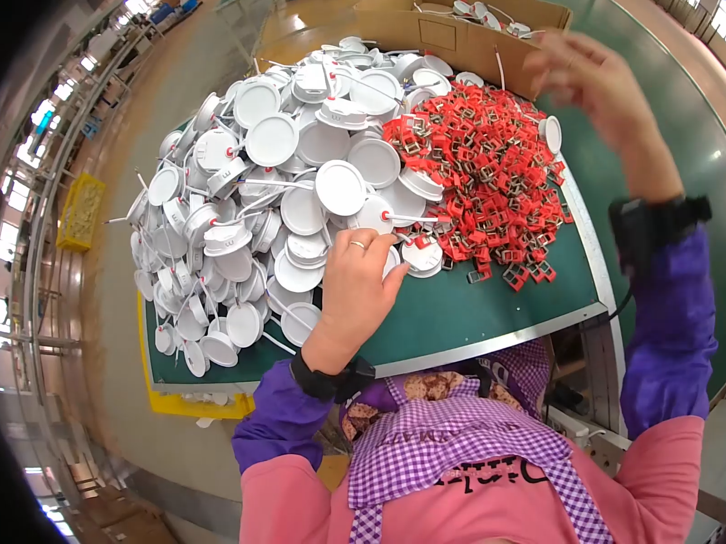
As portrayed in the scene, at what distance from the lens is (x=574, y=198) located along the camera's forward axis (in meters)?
0.38

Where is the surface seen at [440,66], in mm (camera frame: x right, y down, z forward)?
(150, -440, 459)

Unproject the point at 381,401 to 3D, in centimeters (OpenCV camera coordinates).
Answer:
(2.6, 21.3, 42.4)

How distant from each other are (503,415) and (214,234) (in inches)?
17.10

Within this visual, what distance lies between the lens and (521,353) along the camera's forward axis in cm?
46.1

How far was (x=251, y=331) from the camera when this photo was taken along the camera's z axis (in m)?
0.40

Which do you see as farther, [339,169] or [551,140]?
[551,140]

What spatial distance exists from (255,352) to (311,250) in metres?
0.21

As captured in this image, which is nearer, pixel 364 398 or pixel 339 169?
pixel 339 169

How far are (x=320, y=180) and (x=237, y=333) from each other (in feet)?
0.89

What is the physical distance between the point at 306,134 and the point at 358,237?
0.16 m

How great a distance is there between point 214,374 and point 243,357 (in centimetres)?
8.5

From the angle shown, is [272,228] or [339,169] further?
[272,228]

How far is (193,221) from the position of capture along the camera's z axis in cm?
32.7

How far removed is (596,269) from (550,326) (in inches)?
5.38

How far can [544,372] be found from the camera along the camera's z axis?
43.1 centimetres

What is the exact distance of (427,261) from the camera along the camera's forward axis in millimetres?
395

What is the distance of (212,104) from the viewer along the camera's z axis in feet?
1.11

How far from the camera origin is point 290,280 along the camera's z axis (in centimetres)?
38.8

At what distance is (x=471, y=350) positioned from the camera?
376 mm

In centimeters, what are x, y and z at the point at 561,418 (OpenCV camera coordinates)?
(48.0, 37.4, 48.8)
